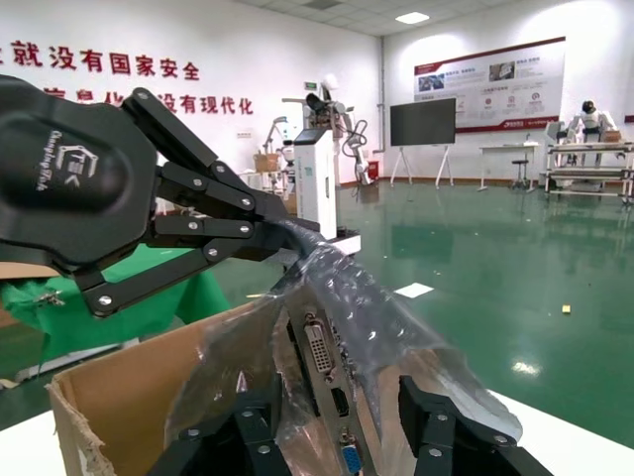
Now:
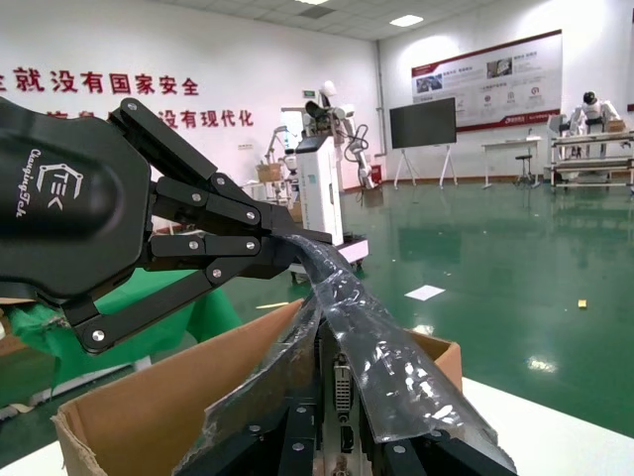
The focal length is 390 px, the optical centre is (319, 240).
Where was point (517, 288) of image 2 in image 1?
[505, 290]
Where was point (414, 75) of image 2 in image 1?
[417, 74]
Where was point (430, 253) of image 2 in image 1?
[422, 251]
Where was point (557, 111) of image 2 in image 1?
[555, 118]
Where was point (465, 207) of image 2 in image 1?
[459, 208]
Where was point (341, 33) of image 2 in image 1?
[346, 26]
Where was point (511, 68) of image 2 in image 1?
[513, 73]
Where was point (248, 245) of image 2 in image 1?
[242, 228]
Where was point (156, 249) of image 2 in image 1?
[159, 227]
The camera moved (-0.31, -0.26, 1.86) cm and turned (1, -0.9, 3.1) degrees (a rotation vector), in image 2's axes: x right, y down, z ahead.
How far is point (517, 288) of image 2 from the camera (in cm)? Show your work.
Match in image 1: (505, 290)
Lens distortion: small
Without the rotation = (505, 290) rotated by (-1, 0.9, -3.1) degrees = (516, 287)
Shift in x = 516 - 517 = -1 px, too small to triangulate
Depth by eye ≈ 264.1 cm
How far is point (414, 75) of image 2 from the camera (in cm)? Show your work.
Match in image 1: (417, 74)
Lens distortion: small
Without the rotation = (417, 74) rotated by (-1, 0.9, -3.1) degrees = (414, 76)
Shift in y = 76 - 75 = 1 px, too small to triangulate
Depth by eye ≈ 662.0 cm
